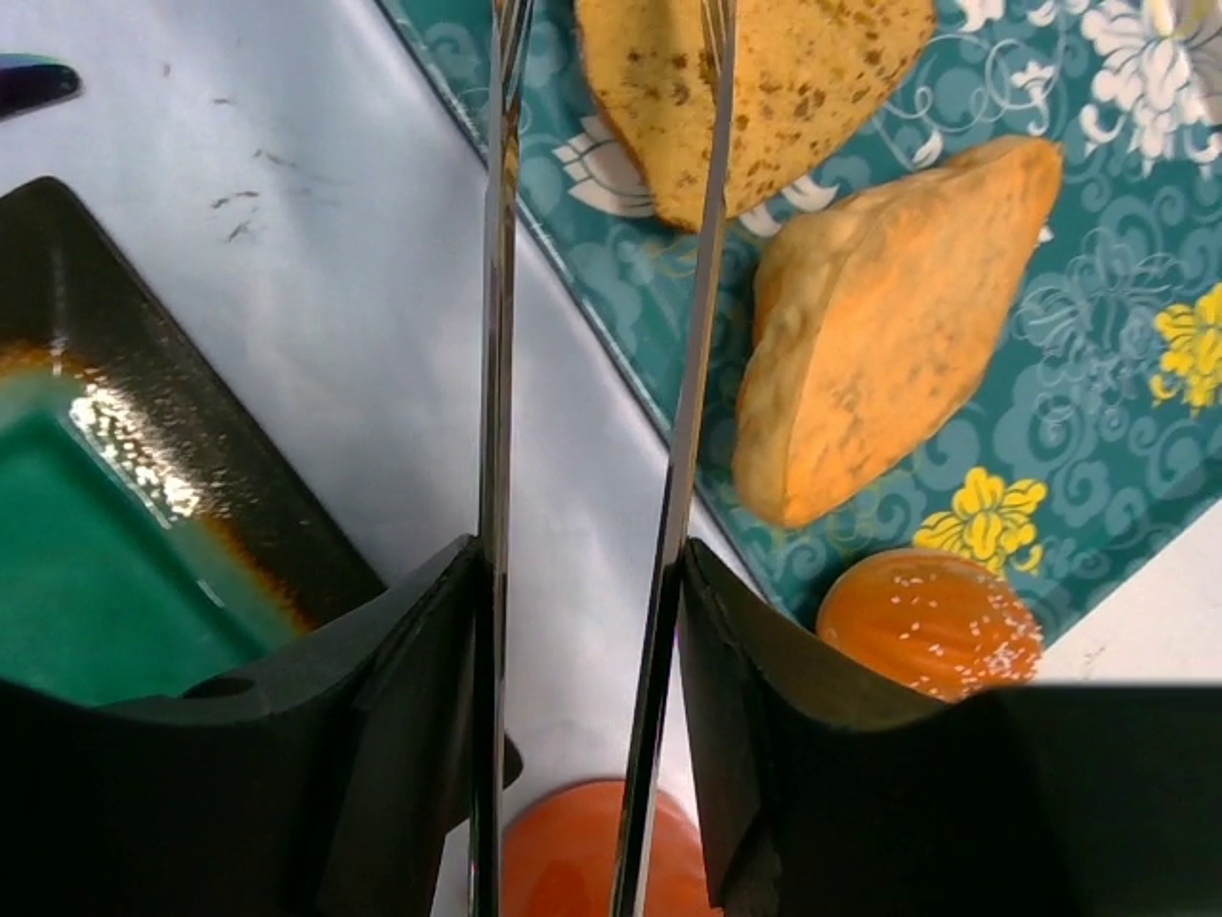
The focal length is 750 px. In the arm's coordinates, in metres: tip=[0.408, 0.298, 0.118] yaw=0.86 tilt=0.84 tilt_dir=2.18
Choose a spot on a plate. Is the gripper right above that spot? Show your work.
Plate: pixel (1083, 449)
Where the gripper would land: (516, 498)
Error right in the picture ≈ 0.227 m
Error up in the picture ≈ 0.014 m
Picture right, in the arm's axes = (cos(yaw), sin(yaw)) = (cos(0.86), sin(0.86)) = (0.652, 0.758)
Picture up, in the arm's axes = (-sin(yaw), cos(yaw)) = (-0.758, 0.652)
Move = error right × picture right + error up × picture up = 0.227 × (0.652, 0.758) + 0.014 × (-0.758, 0.652) = (0.137, 0.181) m
Target = tip + move = (0.408, 0.298) + (0.137, 0.181) = (0.545, 0.479) m
Distance to move = √(0.137² + 0.181²) = 0.227 m
Lined up (within 0.02 m)? 0.227 ≥ 0.02, so no
